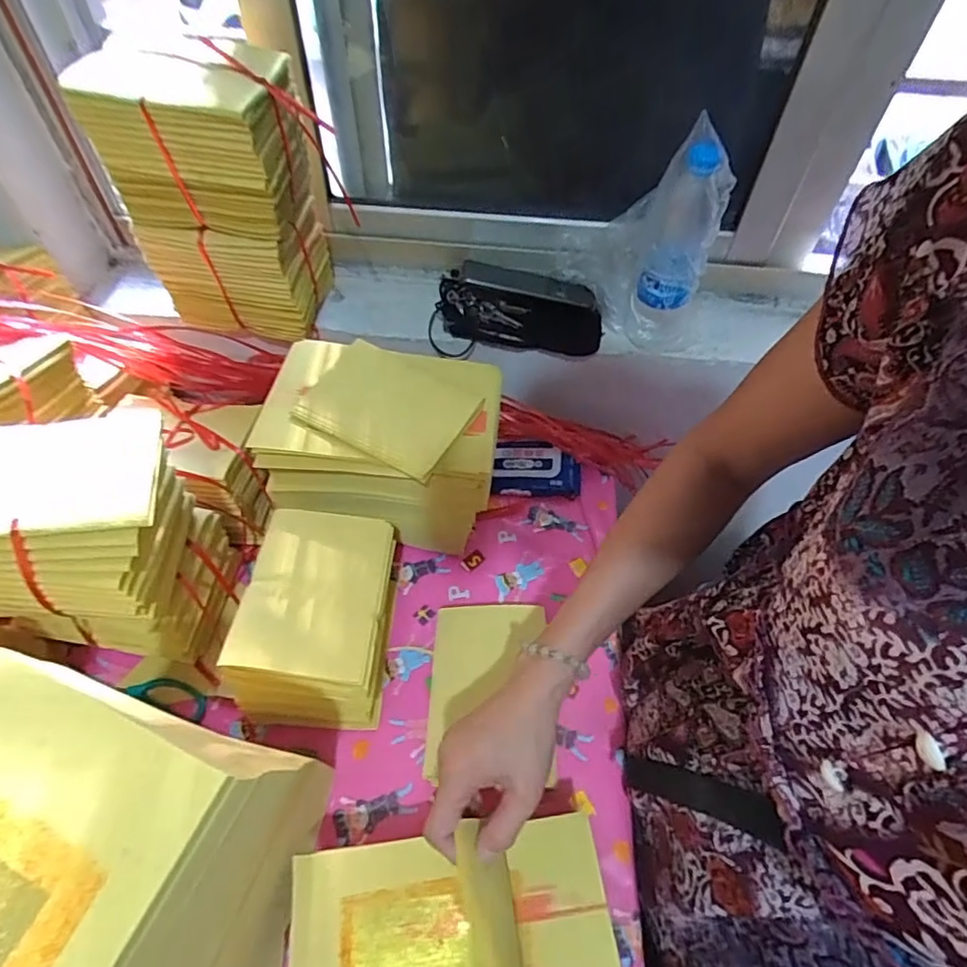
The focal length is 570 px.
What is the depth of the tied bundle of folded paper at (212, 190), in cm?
65.5
